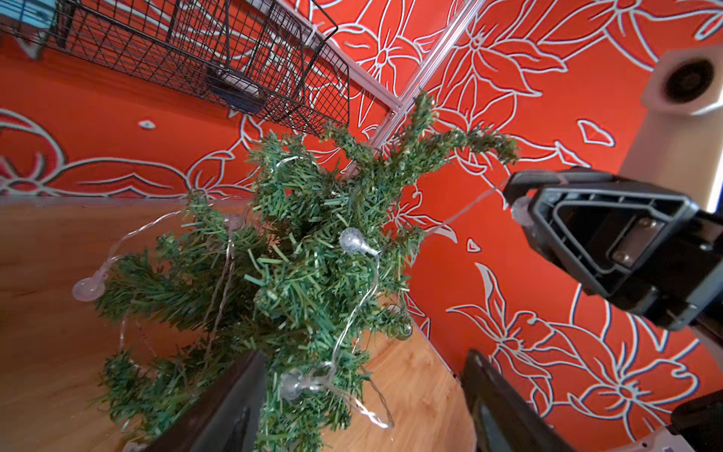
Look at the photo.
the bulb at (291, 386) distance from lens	16.0 cm
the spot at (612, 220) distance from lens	15.4 cm
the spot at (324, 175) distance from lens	21.4 cm
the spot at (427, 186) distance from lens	78.6 cm
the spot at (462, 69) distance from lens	72.0 cm
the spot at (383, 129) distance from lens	83.2 cm
